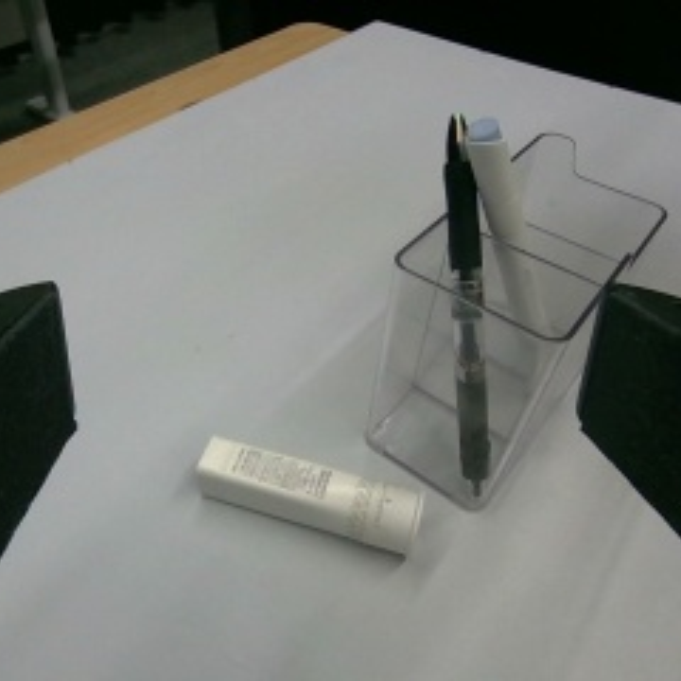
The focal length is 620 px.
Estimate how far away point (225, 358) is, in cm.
31.3
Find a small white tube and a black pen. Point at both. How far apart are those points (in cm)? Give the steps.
Small white tube: pixel (273, 483), depth ≈ 23.7 cm
Black pen: pixel (466, 256), depth ≈ 22.2 cm
Difference across the image ≈ 11.0 cm
Depth difference = 23.7 - 22.2 = 1.5 cm
Distance = √(difference across the image² + depth difference²) = √(11.0² + 1.5²) = 11.1 cm
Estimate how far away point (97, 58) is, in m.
2.218
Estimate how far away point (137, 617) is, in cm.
22.1
